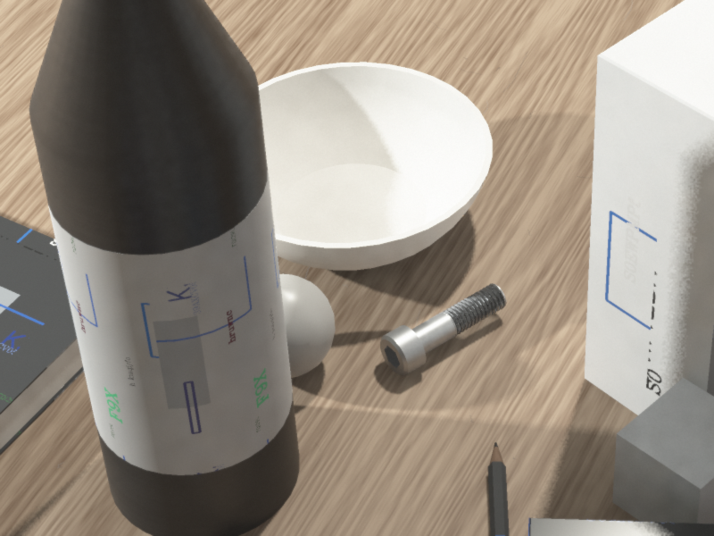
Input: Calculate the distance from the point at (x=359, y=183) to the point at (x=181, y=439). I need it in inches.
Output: 8.7 inches
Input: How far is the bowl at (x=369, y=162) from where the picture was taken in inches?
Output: 34.6 inches
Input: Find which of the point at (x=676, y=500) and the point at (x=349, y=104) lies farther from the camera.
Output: the point at (x=349, y=104)
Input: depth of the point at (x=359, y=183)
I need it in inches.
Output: 34.2 inches
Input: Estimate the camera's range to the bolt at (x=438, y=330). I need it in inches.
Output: 30.9 inches
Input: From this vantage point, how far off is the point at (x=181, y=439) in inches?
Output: 27.0 inches
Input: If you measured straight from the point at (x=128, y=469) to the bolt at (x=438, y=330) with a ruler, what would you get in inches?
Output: 5.9 inches
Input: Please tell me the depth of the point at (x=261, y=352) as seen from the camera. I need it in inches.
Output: 26.7 inches
